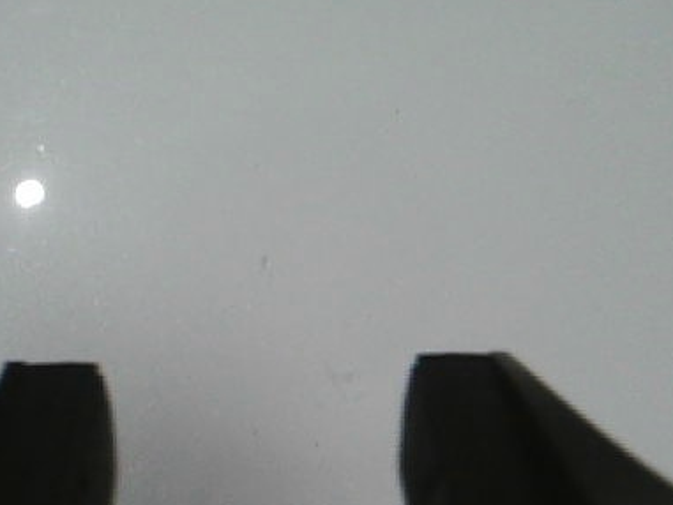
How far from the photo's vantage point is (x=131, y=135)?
1.354 ft

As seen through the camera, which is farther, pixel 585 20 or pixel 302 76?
pixel 585 20

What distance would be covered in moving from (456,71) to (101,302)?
0.21 meters

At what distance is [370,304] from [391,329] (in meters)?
0.01

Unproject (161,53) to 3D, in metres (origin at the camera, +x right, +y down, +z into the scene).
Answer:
(-0.090, -0.102, 0.437)

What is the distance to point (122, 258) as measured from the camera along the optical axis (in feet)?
1.25

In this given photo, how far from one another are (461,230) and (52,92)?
0.21 m

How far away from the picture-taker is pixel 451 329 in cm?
38.3

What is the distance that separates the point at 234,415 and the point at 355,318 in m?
0.07

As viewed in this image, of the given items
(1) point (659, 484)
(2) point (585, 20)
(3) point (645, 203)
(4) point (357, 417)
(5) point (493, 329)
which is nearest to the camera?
(1) point (659, 484)

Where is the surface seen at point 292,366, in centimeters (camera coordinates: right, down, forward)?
(-1.9, 4.7, 36.8)

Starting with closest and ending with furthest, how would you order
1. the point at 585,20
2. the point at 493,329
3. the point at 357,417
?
the point at 357,417, the point at 493,329, the point at 585,20

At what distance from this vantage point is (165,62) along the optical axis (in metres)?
0.43

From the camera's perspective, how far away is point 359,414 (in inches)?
14.25

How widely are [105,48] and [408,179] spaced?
6.69 inches

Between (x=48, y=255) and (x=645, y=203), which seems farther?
(x=645, y=203)

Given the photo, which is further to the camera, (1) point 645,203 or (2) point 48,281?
(1) point 645,203

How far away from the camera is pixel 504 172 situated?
0.42 m

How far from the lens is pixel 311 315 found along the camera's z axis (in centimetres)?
38.0

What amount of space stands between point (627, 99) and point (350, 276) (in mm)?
173

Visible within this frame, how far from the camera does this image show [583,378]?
0.38 meters

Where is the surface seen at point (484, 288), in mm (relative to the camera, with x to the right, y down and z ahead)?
(64, 15, 394)

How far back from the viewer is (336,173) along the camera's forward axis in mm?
413
